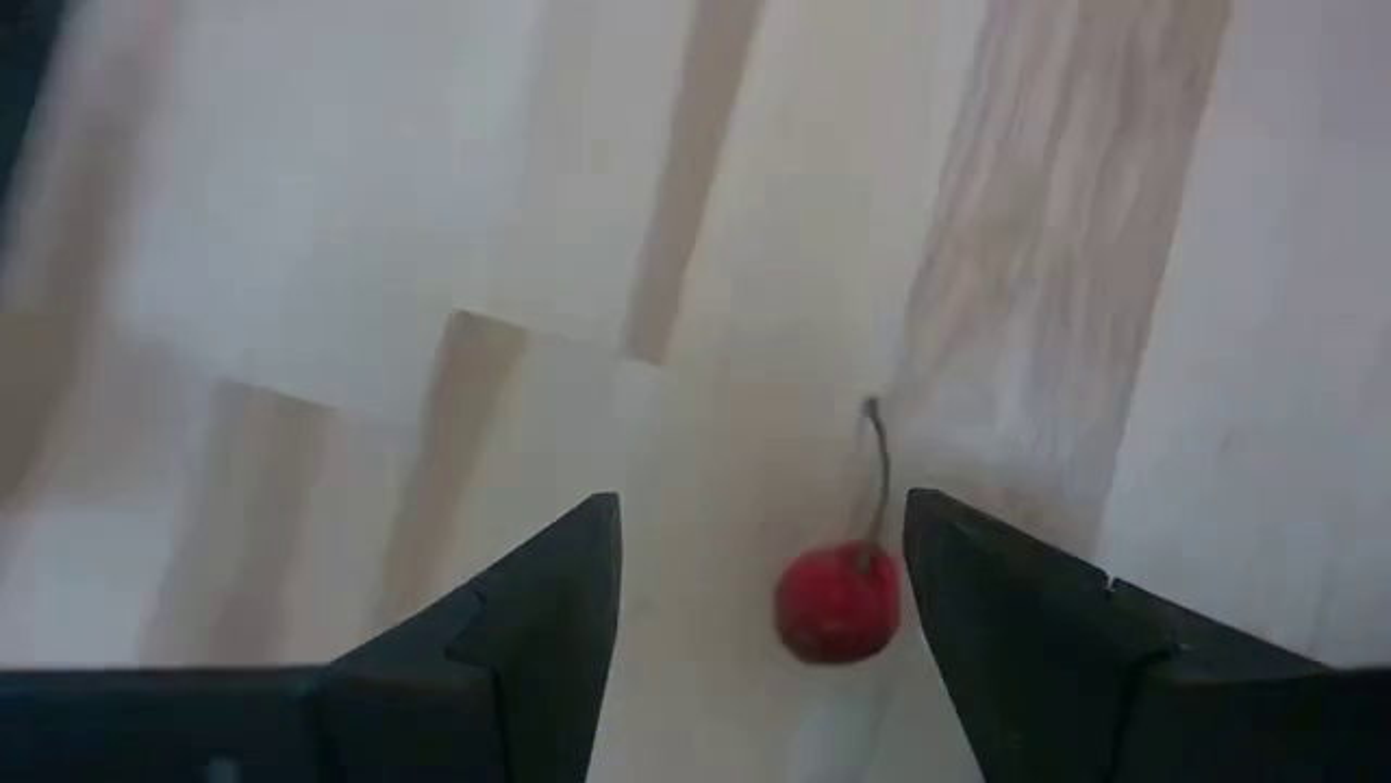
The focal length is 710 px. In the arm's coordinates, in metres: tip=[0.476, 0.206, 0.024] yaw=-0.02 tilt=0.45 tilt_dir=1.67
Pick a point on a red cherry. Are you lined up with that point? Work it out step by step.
Red cherry: at (837, 590)
Going straight down, the gripper lands at: (761, 503)
Offset right in the image ≈ 0.013 m
Offset up in the image ≈ -0.015 m
Image right, in the arm's axes = (cos(yaw), sin(yaw)) = (cos(-0.02), sin(-0.02)) = (1.000, -0.020)
Image up, in the arm's axes = (-sin(yaw), cos(yaw)) = (0.020, 1.000)
Move = offset right × image right + offset up × image up = 0.013 × (1.000, -0.020) + (-0.015) × (0.020, 1.000) = (0.013, -0.015) m
New position = tip + move = (0.476, 0.206) + (0.013, -0.015) = (0.489, 0.191) m
Length of the move = √(0.013² + (-0.015)²) = 0.01985 m
Lined up (within 0.02 m)? 0.01985 < 0.02, so yes
